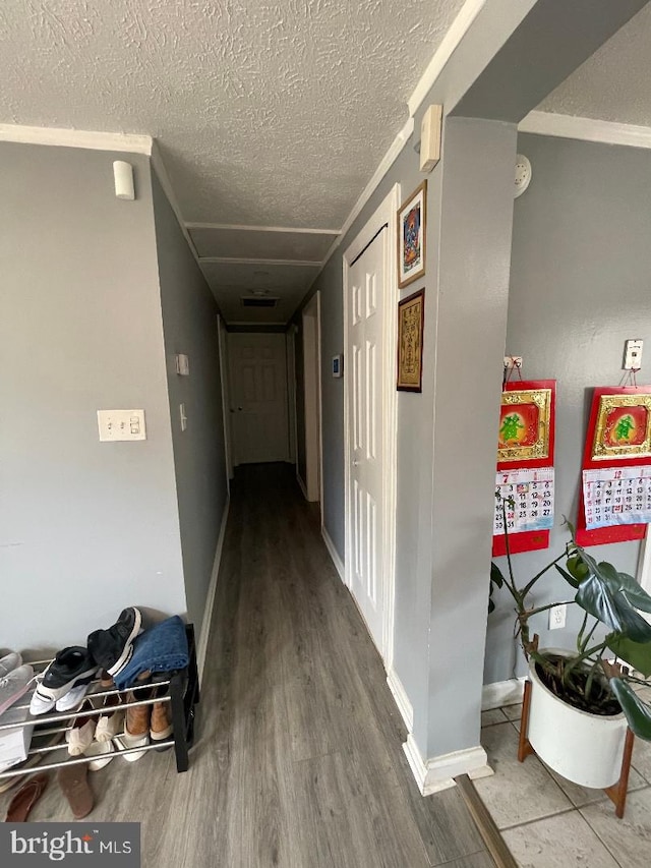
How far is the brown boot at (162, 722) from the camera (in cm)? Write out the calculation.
Edges: (157, 688), (161, 750)
Actual size parallel to the image plane: about 22.0 cm
Size in pixels = sqrt((161 - 157)^2 + (750 - 688)^2) = 62 px
Focal length: about 360 px
Distance from the camera = focal length * actual size / size in pixels = 360 * 22.0 / 62 = 127.7 cm
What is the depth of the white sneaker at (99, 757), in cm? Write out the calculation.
Edges: (95, 741), (95, 771)
Actual size parallel to the image plane: about 11.0 cm
Size in pixels = 771 - 741 = 30 px
Distance from the camera = focal length * actual size / size in pixels = 360 * 11.0 / 30 = 132.0 cm
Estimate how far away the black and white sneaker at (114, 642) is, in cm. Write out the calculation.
Edges: (90, 653), (141, 615)
Actual size parallel to the image plane: about 23.6 cm
Size in pixels = sqrt((141 - 90)^2 + (653 - 615)^2) = 64 px
Distance from the camera = focal length * actual size / size in pixels = 360 * 23.6 / 64 = 132.8 cm
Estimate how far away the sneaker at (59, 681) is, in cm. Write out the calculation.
Edges: (79, 646), (39, 715)
Actual size parallel to the image plane: about 27.7 cm
Size in pixels = sqrt((79 - 39)^2 + (715 - 646)^2) = 80 px
Distance from the camera = focal length * actual size / size in pixels = 360 * 27.7 / 80 = 124.7 cm
